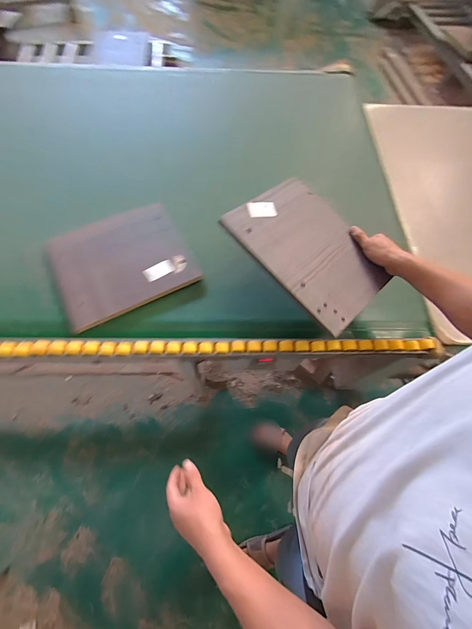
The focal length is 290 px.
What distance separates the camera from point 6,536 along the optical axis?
1163 millimetres

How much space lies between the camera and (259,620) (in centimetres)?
33.6

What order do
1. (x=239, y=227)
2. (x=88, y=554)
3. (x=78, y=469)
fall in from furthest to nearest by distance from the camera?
(x=78, y=469) > (x=88, y=554) > (x=239, y=227)

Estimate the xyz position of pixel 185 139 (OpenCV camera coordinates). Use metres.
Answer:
(-0.220, -0.764, 1.252)

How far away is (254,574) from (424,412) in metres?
0.306

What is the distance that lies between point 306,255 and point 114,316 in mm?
473

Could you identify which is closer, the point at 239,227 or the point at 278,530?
the point at 239,227

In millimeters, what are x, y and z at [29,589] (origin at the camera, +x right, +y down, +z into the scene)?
(-786, 1051, 1093)

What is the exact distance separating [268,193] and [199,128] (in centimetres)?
78.8

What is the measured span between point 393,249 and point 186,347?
0.502 metres

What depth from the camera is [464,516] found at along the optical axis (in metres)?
0.201

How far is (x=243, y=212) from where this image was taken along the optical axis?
0.638 m

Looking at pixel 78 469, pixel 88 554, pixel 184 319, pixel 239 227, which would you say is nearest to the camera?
pixel 239 227

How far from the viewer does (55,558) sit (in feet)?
3.703

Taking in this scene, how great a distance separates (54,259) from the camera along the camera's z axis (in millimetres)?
725

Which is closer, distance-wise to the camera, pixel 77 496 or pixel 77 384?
pixel 77 496

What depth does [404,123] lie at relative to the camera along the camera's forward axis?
1192 millimetres

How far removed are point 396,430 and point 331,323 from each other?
0.268 meters

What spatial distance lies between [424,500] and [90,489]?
55.46 inches

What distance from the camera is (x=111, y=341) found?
642 millimetres

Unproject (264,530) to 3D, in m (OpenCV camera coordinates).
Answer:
(0.120, 0.896, 1.188)

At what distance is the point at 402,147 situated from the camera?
1222mm
